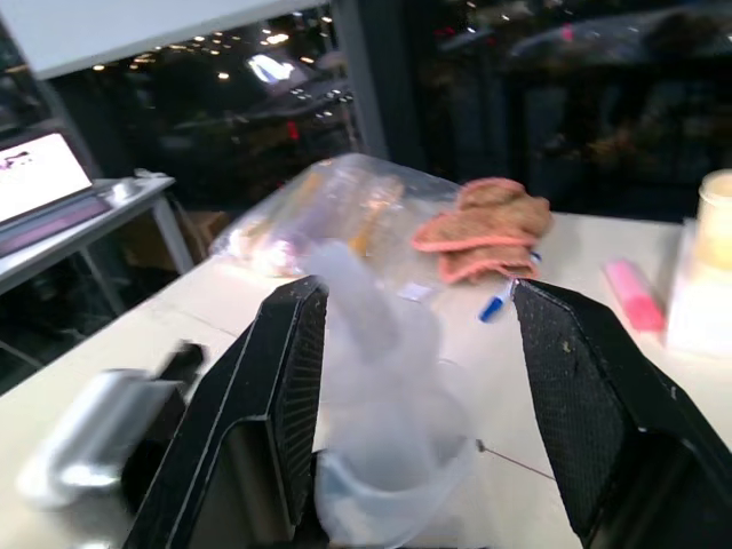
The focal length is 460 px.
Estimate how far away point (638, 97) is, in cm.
89.6
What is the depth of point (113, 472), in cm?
12.7
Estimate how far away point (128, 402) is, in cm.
14.1
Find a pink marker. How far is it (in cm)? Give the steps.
Position in the image: (634, 292)
Edges: (620, 304), (651, 289)
Size in pixels = √((651 - 620)² + (304 - 289)²) = 34 px
Actual size ≈ 3.5 cm
Depth = focal length · actual size / size in pixels = 460 · 3.5 / 34 = 47.4 cm
